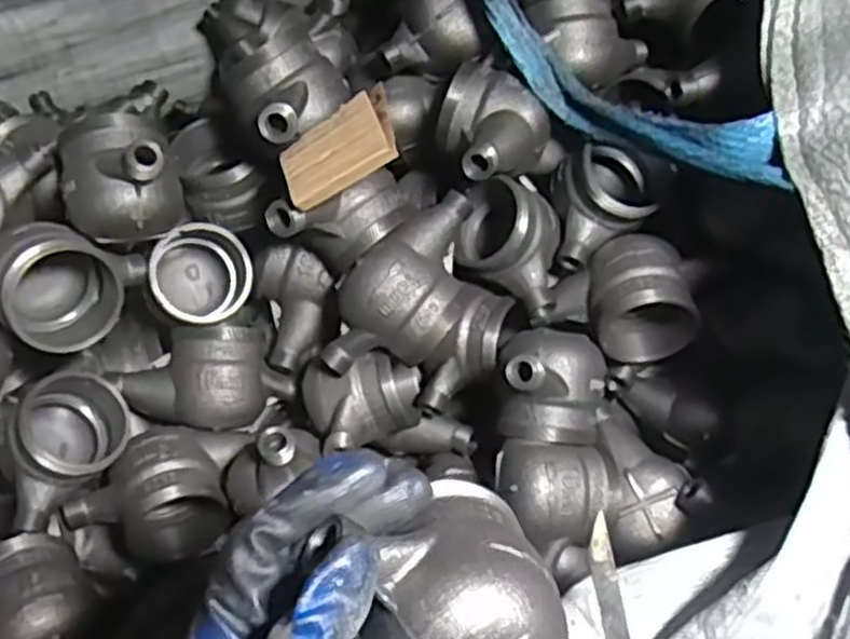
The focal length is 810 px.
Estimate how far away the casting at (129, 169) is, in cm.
59.3
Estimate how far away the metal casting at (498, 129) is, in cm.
65.0
